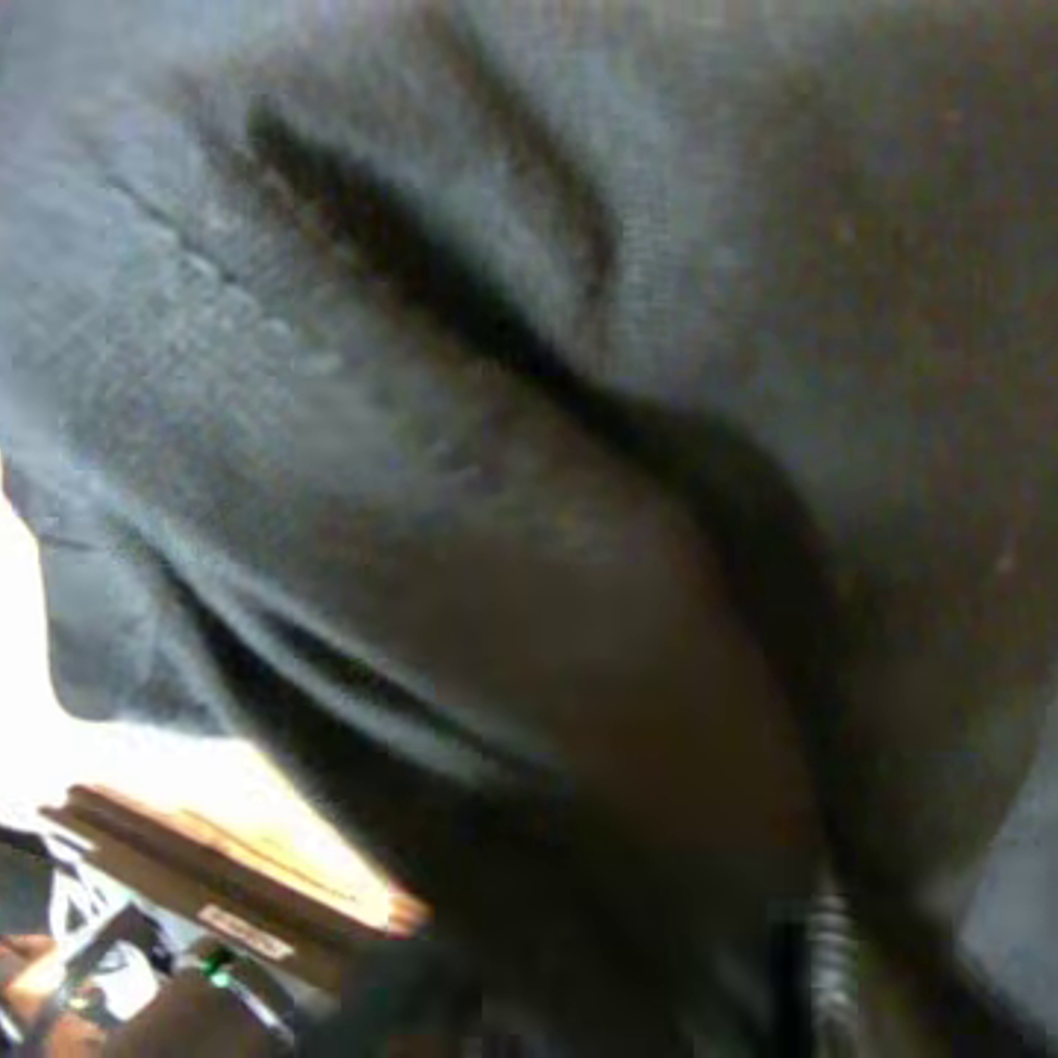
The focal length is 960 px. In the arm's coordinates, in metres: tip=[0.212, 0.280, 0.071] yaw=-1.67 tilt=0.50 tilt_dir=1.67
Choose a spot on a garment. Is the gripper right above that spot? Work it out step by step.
Garment: at (797, 436)
Going straight down, the gripper lands at: (864, 573)
Offset right in the image ≈ -0.013 m
Offset up in the image ≈ 0.020 m
Image right, in the arm's axes = (cos(yaw), sin(yaw)) = (cos(-1.67), sin(-1.67)) = (-0.099, -0.995)
Image up, in the arm's axes = (-sin(yaw), cos(yaw)) = (0.995, -0.099)
Move = offset right * image right + offset up * image up = -0.013 * (-0.099, -0.995) + 0.020 * (0.995, -0.099) = (0.021, 0.011) m
New position = tip + move = (0.212, 0.280) + (0.021, 0.011) = (0.233, 0.291) m
Distance to move = sqrt(0.021^2 + 0.011^2) = 0.024 m
Lined up (within 0.02 m)? 0.024 >= 0.02, so no
